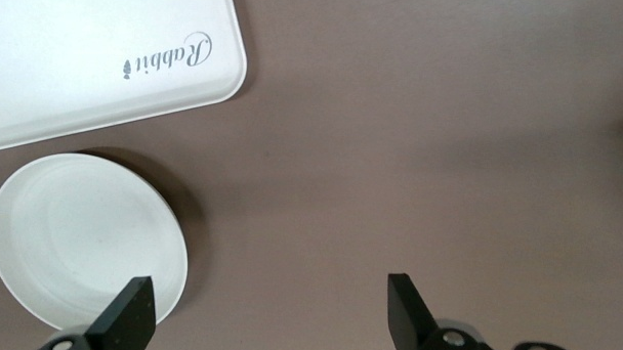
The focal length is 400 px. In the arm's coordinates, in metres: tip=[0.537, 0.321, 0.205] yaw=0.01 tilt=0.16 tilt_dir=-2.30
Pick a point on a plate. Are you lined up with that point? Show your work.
Plate: at (77, 225)
Where the gripper would land: (307, 151)
Offset right in the image ≈ -0.235 m
Offset up in the image ≈ -0.080 m
Image right, in the arm's axes = (cos(yaw), sin(yaw)) = (cos(0.01), sin(0.01)) = (1.000, 0.010)
Image up, in the arm's axes = (-sin(yaw), cos(yaw)) = (-0.010, 1.000)
Move = offset right × image right + offset up × image up = -0.235 × (1.000, 0.010) + (-0.080) × (-0.010, 1.000) = (-0.234, -0.082) m
Goal = tip + move = (0.537, 0.321) + (-0.234, -0.082) = (0.303, 0.239) m
Distance to move = √((-0.234)² + (-0.082)²) = 0.248 m
Lined up (within 0.02 m)? 0.248 ≥ 0.02, so no
